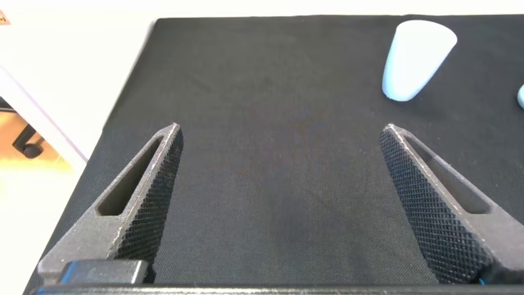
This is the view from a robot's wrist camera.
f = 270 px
- need width of the light blue cup near (424, 33)
(in cm)
- About 7.2 centimetres.
- How far is the light blue cup near (424, 33) from where the picture was taken, in cm?
- It's roughly 38.3 centimetres from the lens.
